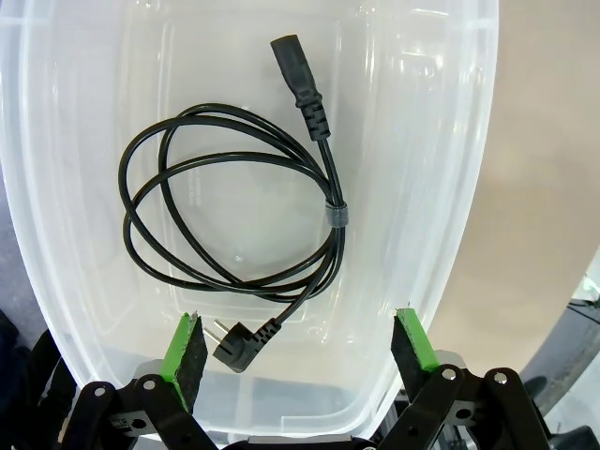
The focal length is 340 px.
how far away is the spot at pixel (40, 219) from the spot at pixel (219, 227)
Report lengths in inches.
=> 5.2 inches
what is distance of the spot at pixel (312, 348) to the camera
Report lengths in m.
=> 0.320 metres
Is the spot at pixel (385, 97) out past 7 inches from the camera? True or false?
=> true
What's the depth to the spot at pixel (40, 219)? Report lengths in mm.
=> 142 millimetres
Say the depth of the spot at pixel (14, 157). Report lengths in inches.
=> 4.7 inches
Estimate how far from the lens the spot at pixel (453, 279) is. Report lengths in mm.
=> 293 millimetres
